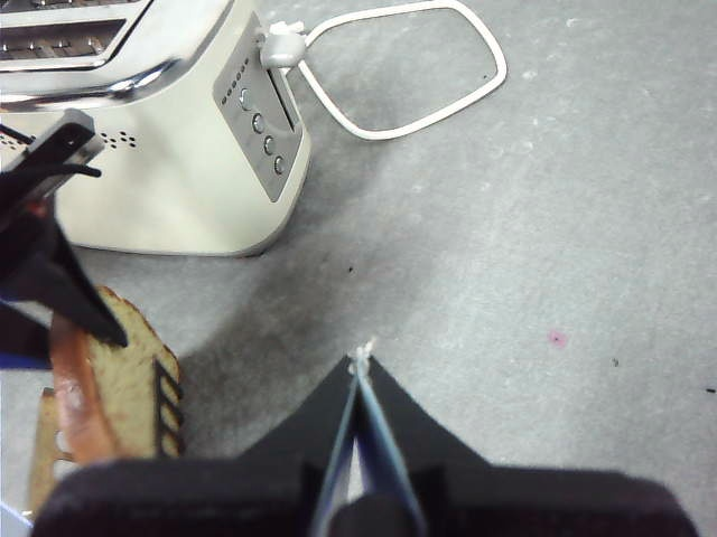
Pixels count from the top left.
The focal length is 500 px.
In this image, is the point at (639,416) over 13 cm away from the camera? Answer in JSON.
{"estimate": true}
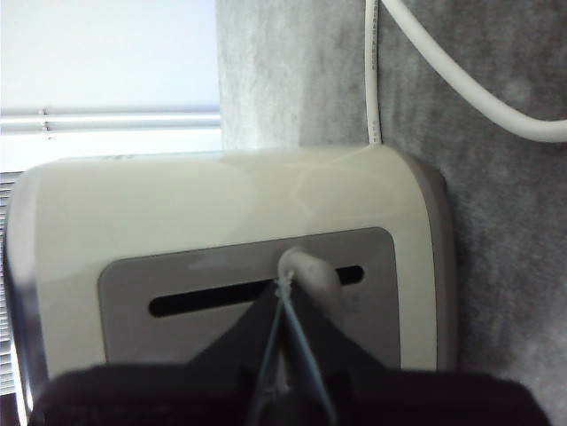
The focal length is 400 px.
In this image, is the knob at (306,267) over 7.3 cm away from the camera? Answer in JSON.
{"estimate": true}
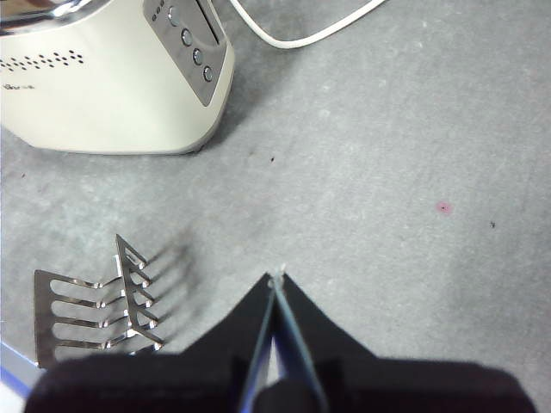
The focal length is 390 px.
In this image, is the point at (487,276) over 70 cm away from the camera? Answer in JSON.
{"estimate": false}
